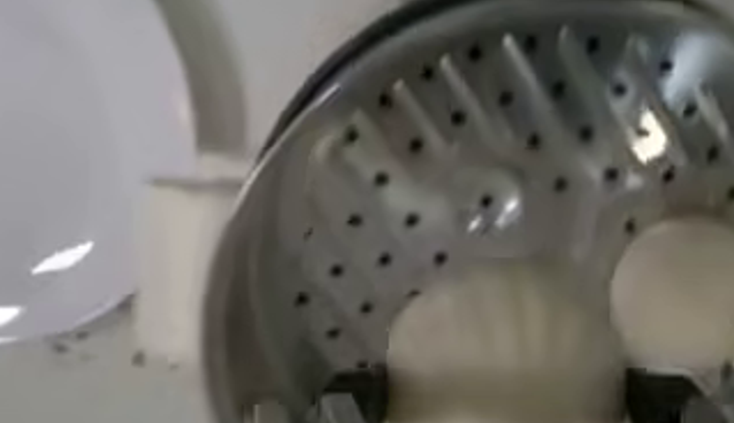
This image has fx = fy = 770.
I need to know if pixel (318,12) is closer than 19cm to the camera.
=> No.
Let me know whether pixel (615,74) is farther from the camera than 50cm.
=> No.
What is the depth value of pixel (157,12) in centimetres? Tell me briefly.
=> The scene depth at pixel (157,12) is 45.0cm.
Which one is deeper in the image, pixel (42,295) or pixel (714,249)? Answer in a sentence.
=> From the camera's viewpoint, the farther of pixel (714,249) and pixel (42,295) is pixel (42,295).
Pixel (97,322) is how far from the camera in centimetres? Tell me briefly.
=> Looking through the camera, pixel (97,322) is about 56.6cm away.
